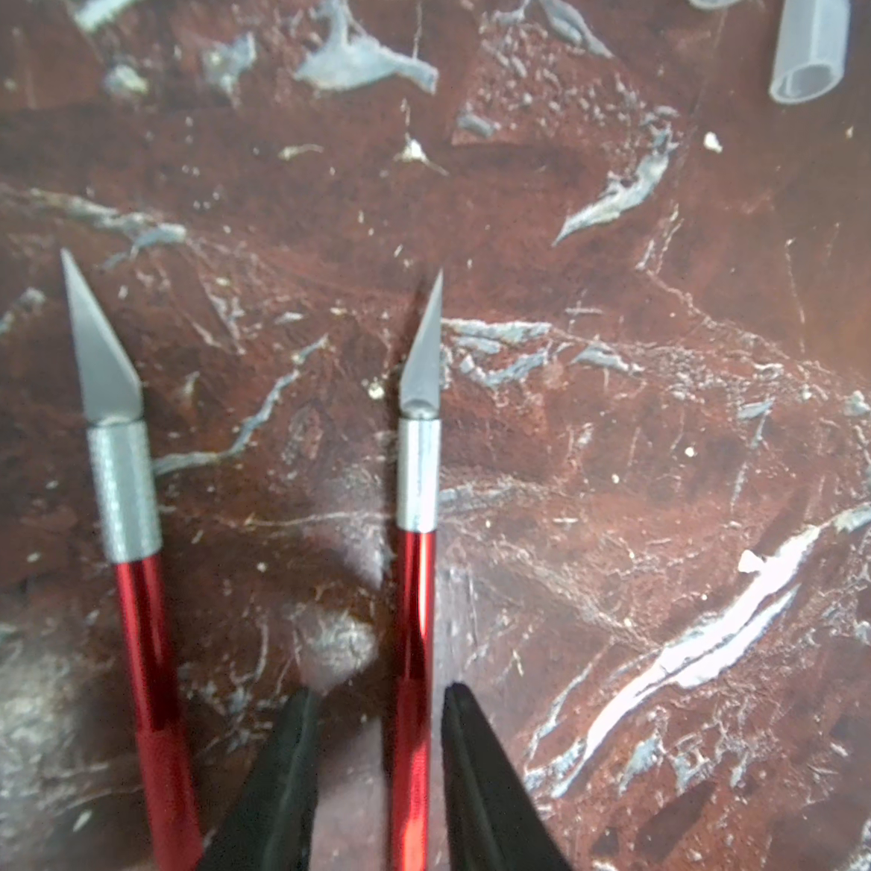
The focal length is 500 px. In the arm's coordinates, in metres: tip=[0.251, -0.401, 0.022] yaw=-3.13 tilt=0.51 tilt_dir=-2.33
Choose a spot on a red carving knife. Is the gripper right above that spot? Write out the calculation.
Red carving knife: at (118, 444)
Spot straight below the gripper: (364, 684)
Gap right in the picture ≈ -0.041 m
Gap up in the picture ≈ 0.049 m
Picture right, in the arm's axes = (cos(yaw), sin(yaw)) = (cos(-3.13), sin(-3.13)) = (-1.000, -0.012)
Picture up, in the arm's axes = (-sin(yaw), cos(yaw)) = (0.012, -1.000)
Move = gap right × picture right + gap up × picture up = -0.041 × (-1.000, -0.012) + 0.049 × (0.012, -1.000) = (0.042, -0.049) m
Goal = tip + move = (0.251, -0.401) + (0.042, -0.049) = (0.293, -0.450) m
Distance to move = √(0.042² + (-0.049)²) = 0.065 m
Lined up (within 0.02 m)? 0.065 ≥ 0.02, so no
